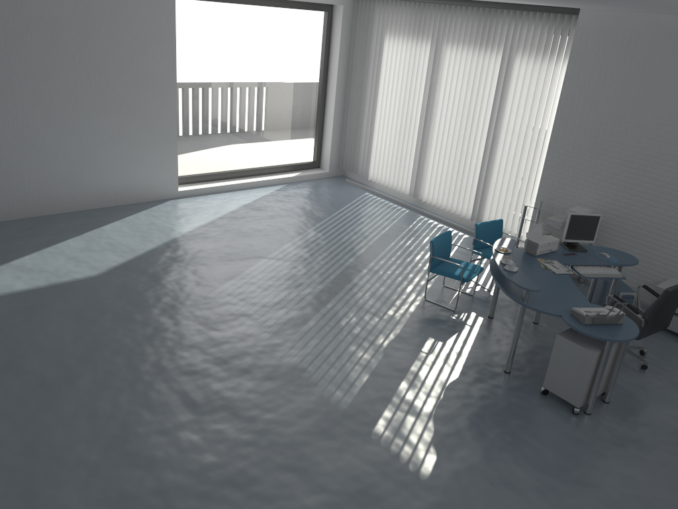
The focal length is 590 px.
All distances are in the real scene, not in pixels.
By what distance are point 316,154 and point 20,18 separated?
5.27m

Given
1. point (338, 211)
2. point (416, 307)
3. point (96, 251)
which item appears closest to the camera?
point (416, 307)

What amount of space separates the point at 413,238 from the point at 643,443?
435 cm

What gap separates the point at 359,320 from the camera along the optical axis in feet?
20.0

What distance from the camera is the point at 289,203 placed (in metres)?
9.37

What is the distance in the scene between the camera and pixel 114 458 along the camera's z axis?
4017 mm

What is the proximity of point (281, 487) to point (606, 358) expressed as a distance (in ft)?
9.07

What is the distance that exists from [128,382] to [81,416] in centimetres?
49

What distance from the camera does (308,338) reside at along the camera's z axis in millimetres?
5673

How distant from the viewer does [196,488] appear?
12.6 feet

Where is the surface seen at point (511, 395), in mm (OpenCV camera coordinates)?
(1504, 1227, 5121)

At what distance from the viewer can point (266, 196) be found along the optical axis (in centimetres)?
958

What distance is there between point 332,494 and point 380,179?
22.8ft

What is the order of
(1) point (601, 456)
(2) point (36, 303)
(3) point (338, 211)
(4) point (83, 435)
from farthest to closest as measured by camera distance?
(3) point (338, 211) > (2) point (36, 303) > (1) point (601, 456) > (4) point (83, 435)

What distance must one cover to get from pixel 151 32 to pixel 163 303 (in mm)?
4088

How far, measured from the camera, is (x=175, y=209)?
863 cm

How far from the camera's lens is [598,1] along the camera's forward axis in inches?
193

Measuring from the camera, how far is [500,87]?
8146 millimetres

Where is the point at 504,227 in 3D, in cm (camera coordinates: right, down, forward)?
(241, -39, 857)

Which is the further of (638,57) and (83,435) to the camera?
(638,57)

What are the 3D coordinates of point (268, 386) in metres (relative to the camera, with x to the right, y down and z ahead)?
(-0.59, 1.11, 4.91)

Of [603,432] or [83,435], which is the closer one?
[83,435]

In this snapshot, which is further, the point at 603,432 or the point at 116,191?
the point at 116,191
